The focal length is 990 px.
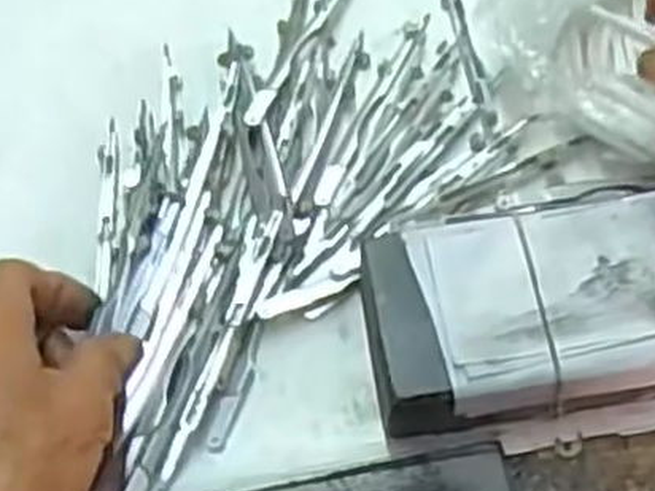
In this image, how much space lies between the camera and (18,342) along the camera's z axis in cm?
29.4

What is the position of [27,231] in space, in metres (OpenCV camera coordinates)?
(-0.117, -0.006, 0.390)

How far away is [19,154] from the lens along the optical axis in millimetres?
407

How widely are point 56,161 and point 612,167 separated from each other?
225mm

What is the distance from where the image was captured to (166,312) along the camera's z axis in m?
0.36

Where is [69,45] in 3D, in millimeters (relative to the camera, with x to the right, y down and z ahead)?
(-112, -87, 429)

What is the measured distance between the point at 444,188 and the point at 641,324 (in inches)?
3.92

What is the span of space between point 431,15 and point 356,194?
0.10 meters

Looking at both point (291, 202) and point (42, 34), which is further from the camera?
point (42, 34)

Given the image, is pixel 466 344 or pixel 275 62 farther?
pixel 275 62

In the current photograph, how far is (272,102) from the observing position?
1.295 feet

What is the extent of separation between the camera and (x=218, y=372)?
1.146ft

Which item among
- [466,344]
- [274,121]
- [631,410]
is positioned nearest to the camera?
[466,344]

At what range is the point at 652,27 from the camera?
0.33 meters

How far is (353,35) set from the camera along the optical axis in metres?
0.43

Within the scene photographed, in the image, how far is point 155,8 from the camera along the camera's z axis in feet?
1.44

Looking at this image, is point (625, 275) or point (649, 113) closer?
point (625, 275)

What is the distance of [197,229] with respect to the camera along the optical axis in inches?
14.48

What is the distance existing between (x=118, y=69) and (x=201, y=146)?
0.228 feet

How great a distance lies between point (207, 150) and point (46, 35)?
4.12 inches

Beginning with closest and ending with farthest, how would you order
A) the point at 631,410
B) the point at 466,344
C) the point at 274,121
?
the point at 466,344
the point at 631,410
the point at 274,121

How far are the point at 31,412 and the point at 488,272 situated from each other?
14.8 centimetres

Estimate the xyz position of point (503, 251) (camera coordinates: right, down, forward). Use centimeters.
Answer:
(5.9, 0.2, 33.0)
